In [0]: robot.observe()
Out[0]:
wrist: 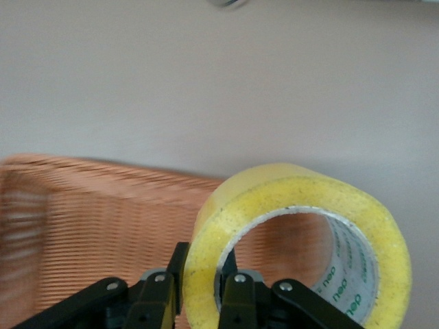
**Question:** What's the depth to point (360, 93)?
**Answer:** 336 mm

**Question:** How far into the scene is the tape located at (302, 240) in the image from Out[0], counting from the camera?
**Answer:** 295 mm

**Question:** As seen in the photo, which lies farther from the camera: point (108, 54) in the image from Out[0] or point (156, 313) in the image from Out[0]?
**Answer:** Point (108, 54) in the image from Out[0]

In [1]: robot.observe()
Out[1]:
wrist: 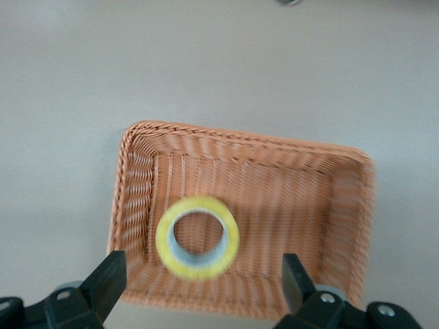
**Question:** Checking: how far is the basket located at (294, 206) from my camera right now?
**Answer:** 416 mm

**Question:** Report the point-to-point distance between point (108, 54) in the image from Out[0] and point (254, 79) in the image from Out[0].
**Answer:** 182 mm

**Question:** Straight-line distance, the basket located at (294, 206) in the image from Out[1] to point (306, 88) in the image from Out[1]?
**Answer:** 187 mm

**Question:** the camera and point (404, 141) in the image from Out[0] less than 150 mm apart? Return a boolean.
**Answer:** False

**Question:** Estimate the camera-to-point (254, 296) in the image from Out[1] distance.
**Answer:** 382 mm

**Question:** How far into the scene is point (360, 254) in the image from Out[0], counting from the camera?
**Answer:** 138 mm

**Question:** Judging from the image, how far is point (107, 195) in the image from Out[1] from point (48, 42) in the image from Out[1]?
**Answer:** 251 mm

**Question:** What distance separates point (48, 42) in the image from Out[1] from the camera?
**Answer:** 405 mm

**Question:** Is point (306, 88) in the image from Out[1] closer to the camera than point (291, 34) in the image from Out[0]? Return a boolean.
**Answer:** False

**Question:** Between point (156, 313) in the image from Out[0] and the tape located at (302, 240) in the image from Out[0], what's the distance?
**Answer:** 237 mm

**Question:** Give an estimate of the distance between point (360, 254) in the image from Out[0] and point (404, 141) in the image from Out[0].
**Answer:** 268 mm

